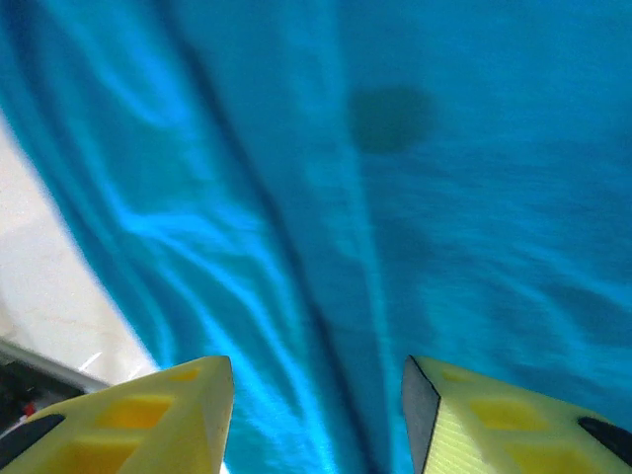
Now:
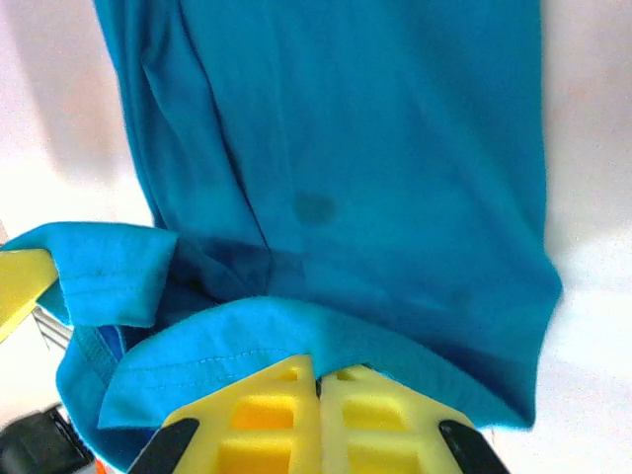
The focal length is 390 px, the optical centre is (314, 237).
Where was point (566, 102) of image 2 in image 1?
out of view
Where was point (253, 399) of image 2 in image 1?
on the gripper
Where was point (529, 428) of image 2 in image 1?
out of view
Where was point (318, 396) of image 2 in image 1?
on the gripper
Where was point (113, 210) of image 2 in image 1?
out of view
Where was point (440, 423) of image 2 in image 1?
on the gripper
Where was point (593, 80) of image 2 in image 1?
out of view
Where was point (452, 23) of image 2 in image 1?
out of view
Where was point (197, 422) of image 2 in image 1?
on the gripper
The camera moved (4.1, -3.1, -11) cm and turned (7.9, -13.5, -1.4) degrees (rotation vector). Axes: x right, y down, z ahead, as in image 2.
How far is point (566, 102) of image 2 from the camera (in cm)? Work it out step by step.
Same point in image 1: out of view, so can't triangulate
Depth by eye ~ 11.6 cm
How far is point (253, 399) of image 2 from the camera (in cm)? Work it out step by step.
Same point in image 1: it moves with the camera, so can't triangulate
Depth by eye ~ 7.0 cm
